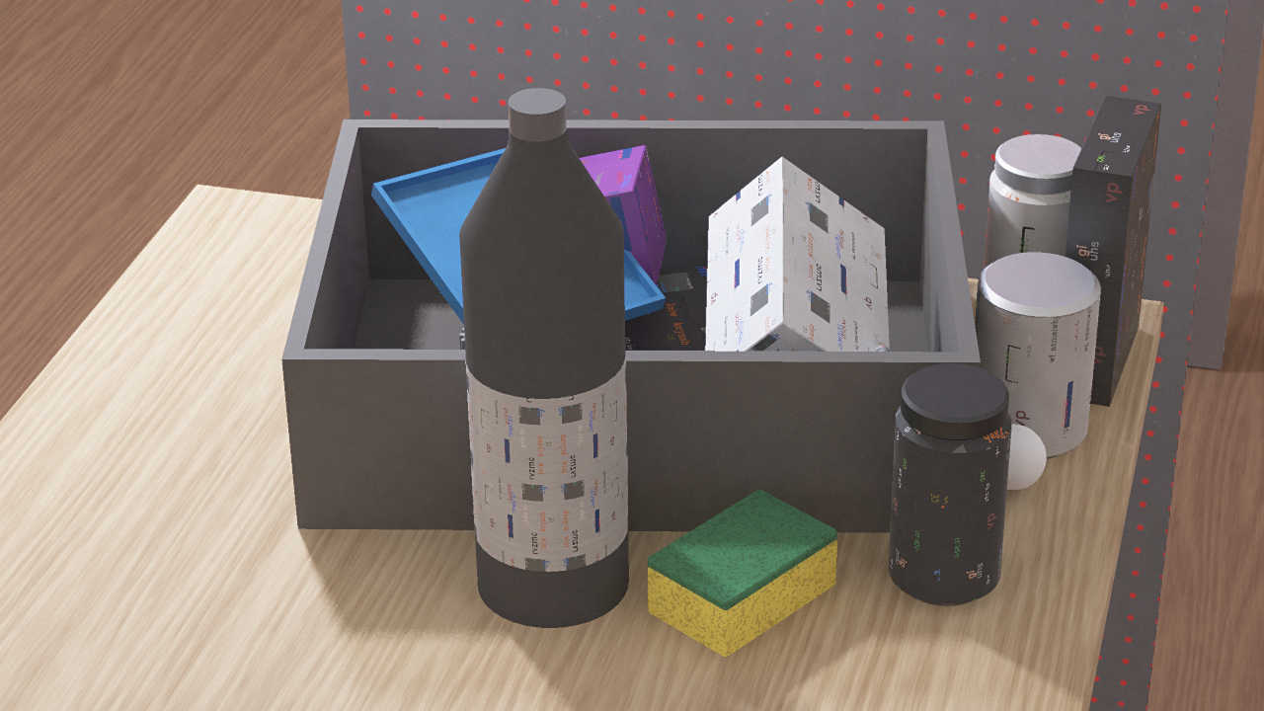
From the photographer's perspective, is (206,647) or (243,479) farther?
(243,479)

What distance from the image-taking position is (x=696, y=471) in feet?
5.210

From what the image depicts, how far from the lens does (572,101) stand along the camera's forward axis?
7.411 ft

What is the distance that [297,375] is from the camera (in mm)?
1560

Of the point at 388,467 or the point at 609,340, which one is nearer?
the point at 609,340

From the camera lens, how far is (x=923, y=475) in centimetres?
149.8

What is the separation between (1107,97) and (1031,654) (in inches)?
15.72

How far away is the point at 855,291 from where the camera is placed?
1641 mm

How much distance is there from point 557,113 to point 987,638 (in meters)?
0.391

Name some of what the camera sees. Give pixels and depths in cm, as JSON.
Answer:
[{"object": "can", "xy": [1041, 342], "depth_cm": 162.0}, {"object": "bottle", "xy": [546, 378], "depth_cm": 144.5}]

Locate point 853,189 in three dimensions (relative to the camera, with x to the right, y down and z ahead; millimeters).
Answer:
(148, -111, 1813)

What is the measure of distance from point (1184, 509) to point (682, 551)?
1.498 meters

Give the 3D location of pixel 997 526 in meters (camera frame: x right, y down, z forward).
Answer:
(0.206, 0.097, 1.526)

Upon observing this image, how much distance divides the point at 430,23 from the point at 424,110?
8.3cm

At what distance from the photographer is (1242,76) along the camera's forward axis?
9.661ft

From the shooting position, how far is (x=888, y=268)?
1845 mm

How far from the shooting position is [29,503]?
5.395 feet

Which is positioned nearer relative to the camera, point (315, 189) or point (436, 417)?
point (436, 417)
